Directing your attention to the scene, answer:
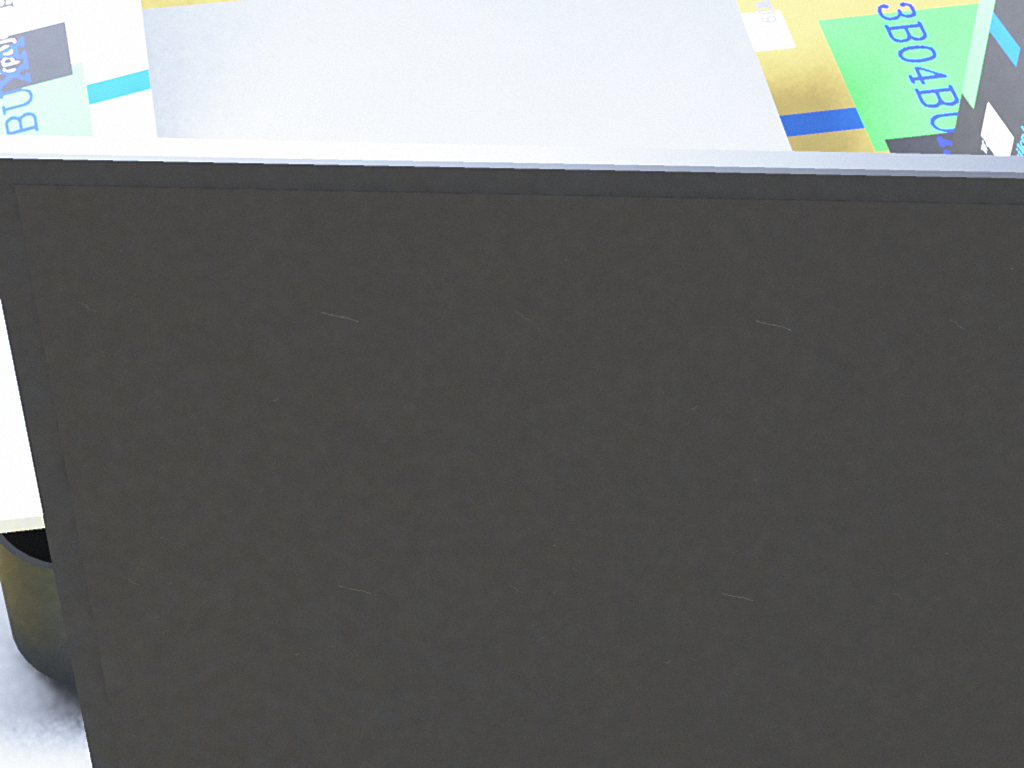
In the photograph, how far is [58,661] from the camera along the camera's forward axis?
1.005 meters

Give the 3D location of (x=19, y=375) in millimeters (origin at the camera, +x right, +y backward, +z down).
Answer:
(-128, -619, -2)

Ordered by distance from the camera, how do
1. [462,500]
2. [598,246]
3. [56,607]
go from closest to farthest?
1. [598,246]
2. [462,500]
3. [56,607]

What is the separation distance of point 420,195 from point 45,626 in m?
0.475

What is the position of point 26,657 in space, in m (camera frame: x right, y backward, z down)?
(-0.208, -1.021, 0.117)

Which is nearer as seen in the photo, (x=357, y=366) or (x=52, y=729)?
(x=357, y=366)

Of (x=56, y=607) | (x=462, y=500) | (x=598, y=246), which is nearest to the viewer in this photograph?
(x=598, y=246)

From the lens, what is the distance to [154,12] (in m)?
1.059

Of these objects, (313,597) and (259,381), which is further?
(313,597)

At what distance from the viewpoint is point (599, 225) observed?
57.7cm

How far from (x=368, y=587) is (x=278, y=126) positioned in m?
0.371

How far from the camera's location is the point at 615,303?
0.596 m

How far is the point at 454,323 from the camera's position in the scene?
0.602 meters

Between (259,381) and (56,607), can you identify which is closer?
(259,381)

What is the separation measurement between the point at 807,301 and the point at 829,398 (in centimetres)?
3.6

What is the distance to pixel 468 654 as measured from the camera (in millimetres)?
701

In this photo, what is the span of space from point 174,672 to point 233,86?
0.380m

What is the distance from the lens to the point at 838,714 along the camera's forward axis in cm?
72.0

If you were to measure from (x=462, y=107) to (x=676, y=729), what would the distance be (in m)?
0.372

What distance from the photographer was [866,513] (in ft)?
2.142

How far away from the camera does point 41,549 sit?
41.33 inches

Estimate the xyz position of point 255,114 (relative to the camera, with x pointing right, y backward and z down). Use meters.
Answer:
(-0.109, -1.012, -0.114)

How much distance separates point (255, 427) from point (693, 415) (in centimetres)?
11.6
